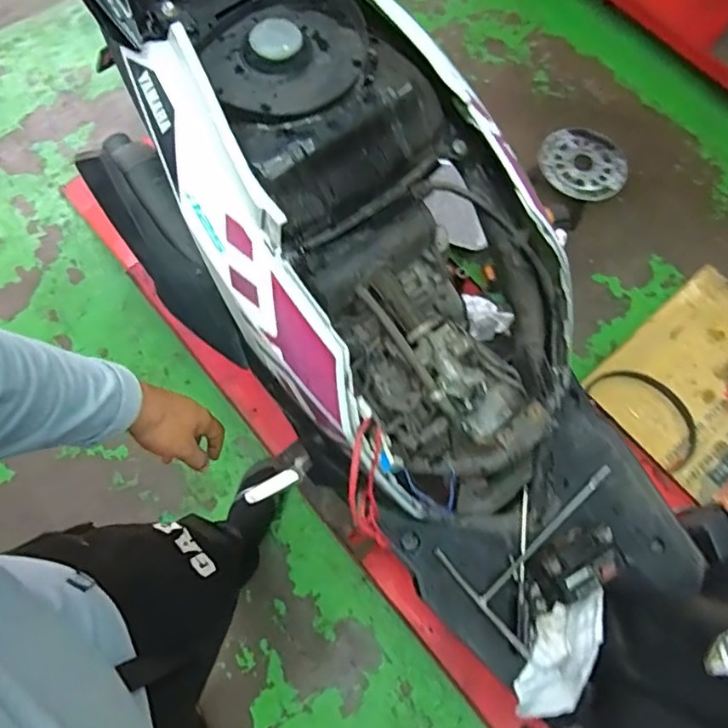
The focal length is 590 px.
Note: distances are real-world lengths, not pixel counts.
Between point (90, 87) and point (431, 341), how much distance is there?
5.237 feet

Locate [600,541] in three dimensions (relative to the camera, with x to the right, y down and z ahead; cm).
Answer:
(34.1, 25.6, 85.8)

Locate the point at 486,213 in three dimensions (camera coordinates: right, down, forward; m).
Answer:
(0.164, -0.202, 0.792)

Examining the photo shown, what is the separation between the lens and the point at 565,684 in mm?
846

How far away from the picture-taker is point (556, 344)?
33.32 inches

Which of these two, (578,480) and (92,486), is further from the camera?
(92,486)

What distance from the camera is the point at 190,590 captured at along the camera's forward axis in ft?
2.28

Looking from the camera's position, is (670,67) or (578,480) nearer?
(578,480)

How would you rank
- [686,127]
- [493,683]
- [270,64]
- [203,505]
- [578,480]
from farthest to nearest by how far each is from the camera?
[686,127], [203,505], [493,683], [578,480], [270,64]

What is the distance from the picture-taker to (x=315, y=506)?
1.16 metres

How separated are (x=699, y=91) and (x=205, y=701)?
2.17 meters

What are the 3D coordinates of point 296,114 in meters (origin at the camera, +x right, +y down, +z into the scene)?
(-0.071, -0.261, 0.621)

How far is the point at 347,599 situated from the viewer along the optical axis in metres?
1.26

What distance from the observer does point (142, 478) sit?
136.2 centimetres

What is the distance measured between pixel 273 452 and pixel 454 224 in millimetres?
869

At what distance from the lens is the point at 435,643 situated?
3.654 feet

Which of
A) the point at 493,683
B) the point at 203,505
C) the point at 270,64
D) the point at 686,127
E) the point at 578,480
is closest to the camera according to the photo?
the point at 270,64

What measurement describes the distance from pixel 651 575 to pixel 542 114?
4.692 feet

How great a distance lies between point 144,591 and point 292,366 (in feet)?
0.95

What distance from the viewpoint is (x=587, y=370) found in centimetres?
146.2

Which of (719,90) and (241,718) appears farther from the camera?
(719,90)

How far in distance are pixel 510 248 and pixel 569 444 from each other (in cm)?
35.1

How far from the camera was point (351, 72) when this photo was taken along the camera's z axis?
63.8 cm
